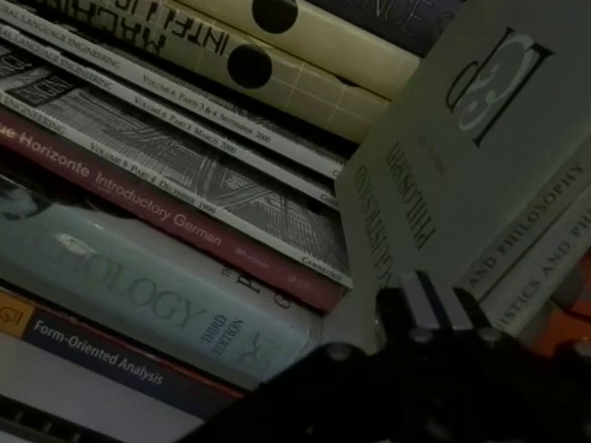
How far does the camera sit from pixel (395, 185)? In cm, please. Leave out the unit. 25.0
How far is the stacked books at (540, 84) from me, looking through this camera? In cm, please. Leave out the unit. 18.4
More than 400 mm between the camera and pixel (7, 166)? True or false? False.
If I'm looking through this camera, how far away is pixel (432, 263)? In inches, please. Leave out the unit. 7.6
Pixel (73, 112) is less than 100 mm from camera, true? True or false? False.
